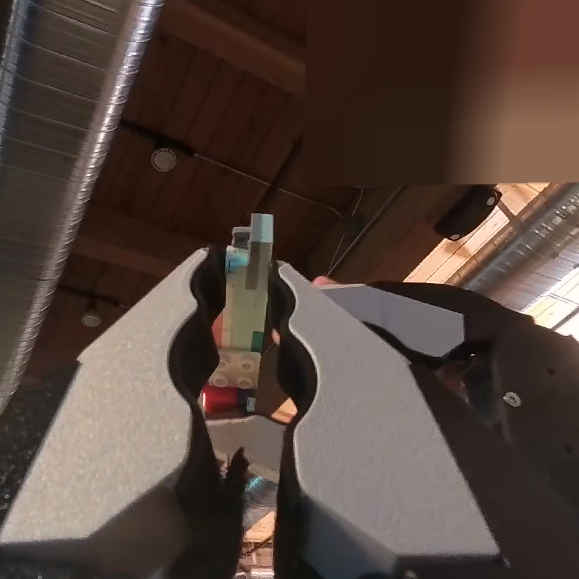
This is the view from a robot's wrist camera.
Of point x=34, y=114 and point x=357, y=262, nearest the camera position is point x=34, y=114.
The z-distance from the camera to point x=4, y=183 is 1.9 meters.
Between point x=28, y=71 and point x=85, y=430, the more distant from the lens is point x=28, y=71.
